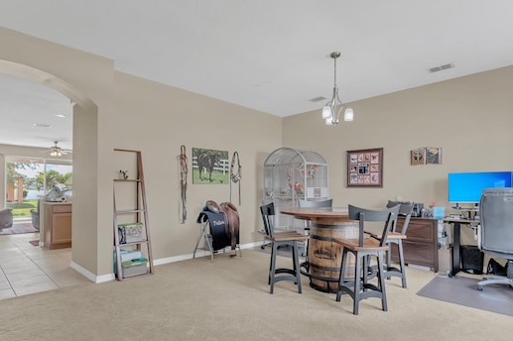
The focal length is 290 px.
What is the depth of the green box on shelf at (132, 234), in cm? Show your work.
Endpoints: (118, 233), (143, 233)
Real size: about 35.4 cm
Size in pixels = 143 - 118 = 25 px
Depth = focal length * real size / size in pixels = 290 * 35.4 / 25 = 410.6 cm
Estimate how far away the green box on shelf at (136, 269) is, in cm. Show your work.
Endpoints: (121, 271), (148, 268)
Real size: about 36.8 cm
Size in pixels = sqrt((148 - 121)^2 + (271 - 268)^2) = 27 px
Depth = focal length * real size / size in pixels = 290 * 36.8 / 27 = 395.3 cm
